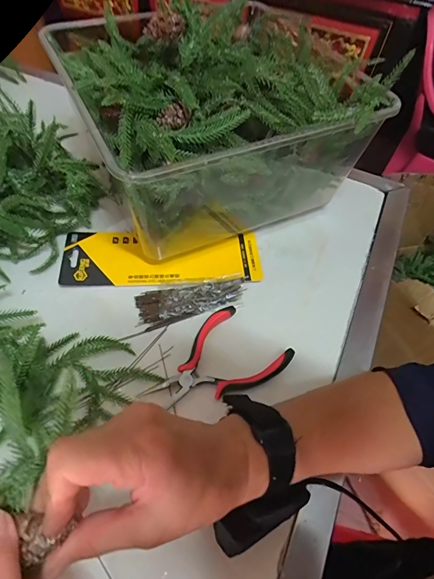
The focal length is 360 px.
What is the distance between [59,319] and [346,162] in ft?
1.21

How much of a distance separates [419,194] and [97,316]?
1047mm

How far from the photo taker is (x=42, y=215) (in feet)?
1.39

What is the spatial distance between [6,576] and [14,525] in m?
0.02

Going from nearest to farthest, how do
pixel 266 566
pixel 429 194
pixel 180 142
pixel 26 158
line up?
pixel 266 566
pixel 180 142
pixel 26 158
pixel 429 194

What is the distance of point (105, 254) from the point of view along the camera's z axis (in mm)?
415

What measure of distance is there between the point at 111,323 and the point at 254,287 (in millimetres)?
157

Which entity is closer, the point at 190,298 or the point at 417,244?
the point at 190,298

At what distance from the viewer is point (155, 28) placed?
1.069ft

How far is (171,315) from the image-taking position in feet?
1.22

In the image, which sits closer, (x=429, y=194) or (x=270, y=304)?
(x=270, y=304)

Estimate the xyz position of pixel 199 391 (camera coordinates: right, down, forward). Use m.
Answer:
(-0.016, 0.093, 0.330)

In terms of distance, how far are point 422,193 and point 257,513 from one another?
109.1cm

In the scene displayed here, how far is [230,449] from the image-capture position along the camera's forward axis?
0.23m

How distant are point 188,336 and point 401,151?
1381 millimetres

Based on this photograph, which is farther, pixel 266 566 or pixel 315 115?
pixel 315 115

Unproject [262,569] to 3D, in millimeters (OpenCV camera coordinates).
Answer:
(33, 204, 266)

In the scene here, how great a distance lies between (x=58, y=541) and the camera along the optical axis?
0.629ft

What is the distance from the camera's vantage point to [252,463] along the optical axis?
228 mm

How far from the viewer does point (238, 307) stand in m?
0.39

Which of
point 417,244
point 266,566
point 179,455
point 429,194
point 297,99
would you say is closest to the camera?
point 179,455

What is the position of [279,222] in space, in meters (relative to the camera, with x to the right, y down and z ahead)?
(0.078, -0.085, 0.463)

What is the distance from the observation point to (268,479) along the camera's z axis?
0.23 metres
